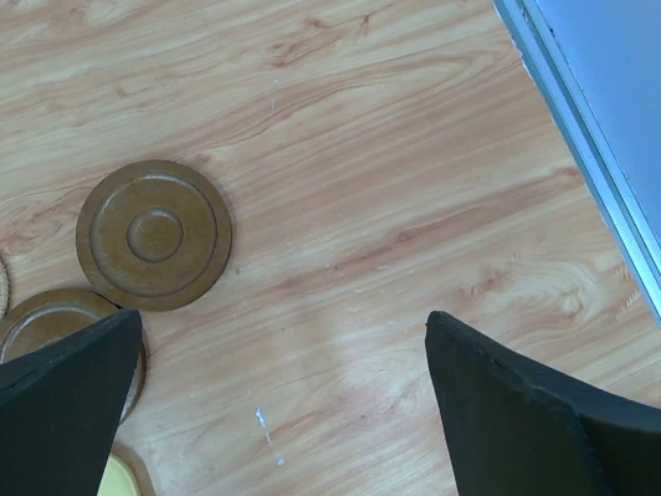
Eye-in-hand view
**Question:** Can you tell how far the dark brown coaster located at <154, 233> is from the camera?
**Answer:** 339 millimetres

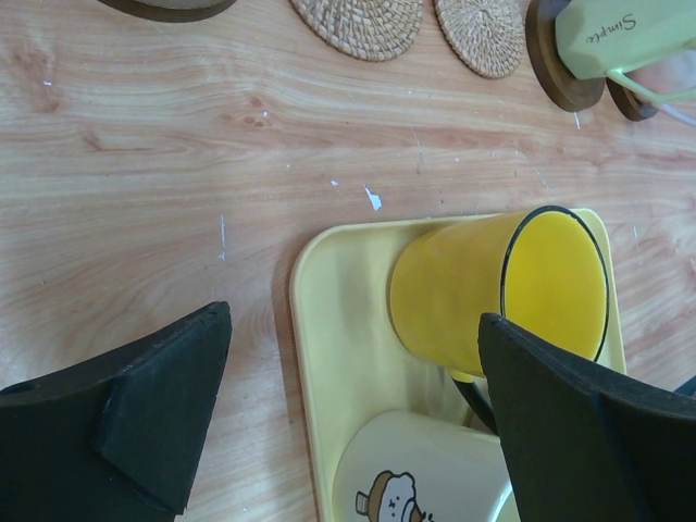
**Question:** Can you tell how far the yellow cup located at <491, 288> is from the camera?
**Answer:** 182 millimetres

